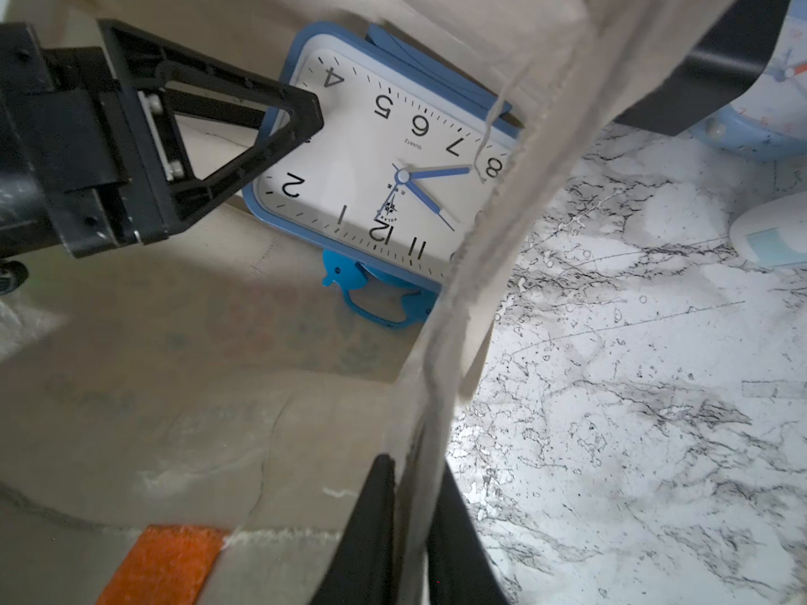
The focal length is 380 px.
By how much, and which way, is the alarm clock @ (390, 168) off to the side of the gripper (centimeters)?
Left by 1.3 centimeters.

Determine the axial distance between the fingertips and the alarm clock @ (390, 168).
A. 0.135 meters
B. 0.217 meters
A

